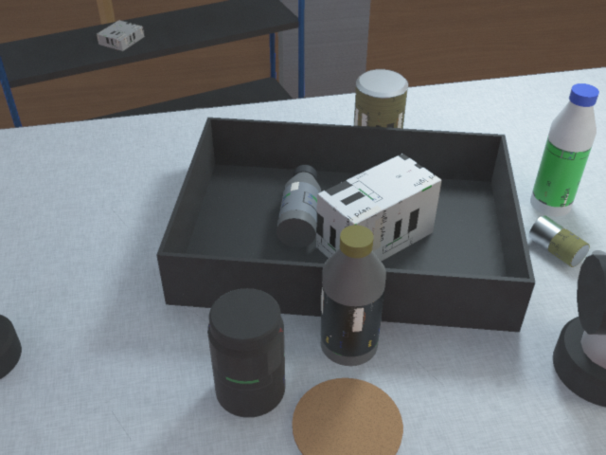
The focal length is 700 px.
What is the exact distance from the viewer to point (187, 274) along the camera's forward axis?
0.732m

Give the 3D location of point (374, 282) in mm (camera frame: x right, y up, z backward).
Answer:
(65, -50, -640)

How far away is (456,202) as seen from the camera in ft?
2.939

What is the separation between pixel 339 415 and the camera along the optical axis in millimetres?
658

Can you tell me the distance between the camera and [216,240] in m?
0.841

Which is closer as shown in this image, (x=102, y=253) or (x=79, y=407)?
(x=79, y=407)

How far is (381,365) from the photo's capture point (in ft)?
2.318

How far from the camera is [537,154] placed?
3.218ft

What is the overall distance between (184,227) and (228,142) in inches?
6.70

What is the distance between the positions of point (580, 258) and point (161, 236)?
0.494 metres

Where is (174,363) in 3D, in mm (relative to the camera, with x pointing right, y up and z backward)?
(-129, -137, -707)

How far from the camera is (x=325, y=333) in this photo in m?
0.694

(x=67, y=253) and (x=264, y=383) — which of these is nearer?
(x=264, y=383)

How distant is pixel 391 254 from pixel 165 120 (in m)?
0.423

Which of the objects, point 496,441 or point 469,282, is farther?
point 469,282

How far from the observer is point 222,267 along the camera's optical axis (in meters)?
0.720

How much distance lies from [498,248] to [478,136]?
0.150 meters
